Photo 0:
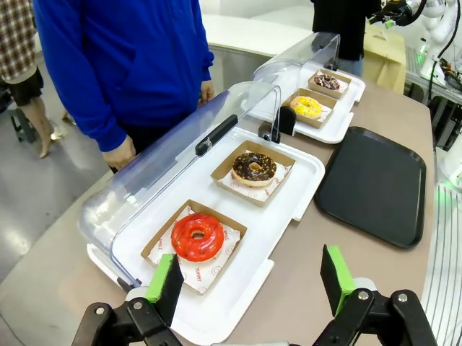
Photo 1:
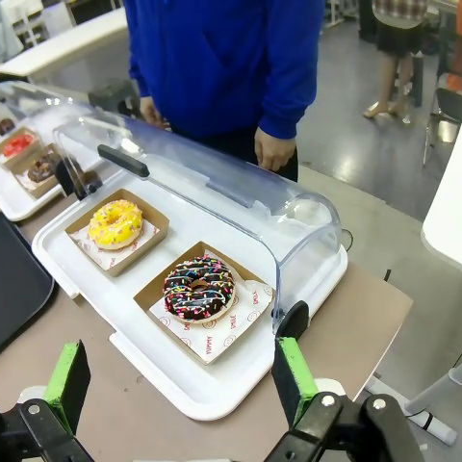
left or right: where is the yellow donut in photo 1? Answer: Left.
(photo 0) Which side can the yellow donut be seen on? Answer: Right.
